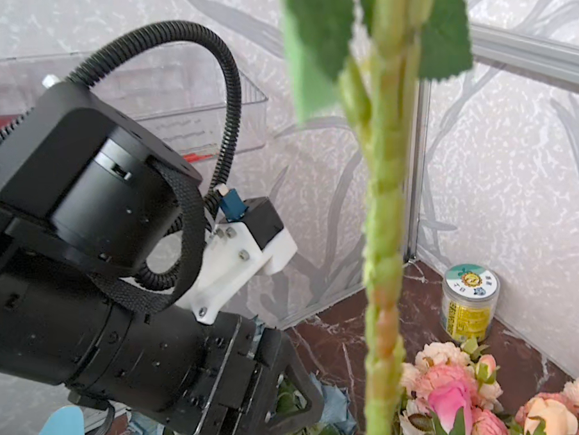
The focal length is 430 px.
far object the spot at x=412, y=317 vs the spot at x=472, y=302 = spot at x=412, y=317
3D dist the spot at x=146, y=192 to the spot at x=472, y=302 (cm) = 51.3
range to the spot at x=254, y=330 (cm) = 26.2
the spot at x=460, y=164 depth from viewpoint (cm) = 66.6
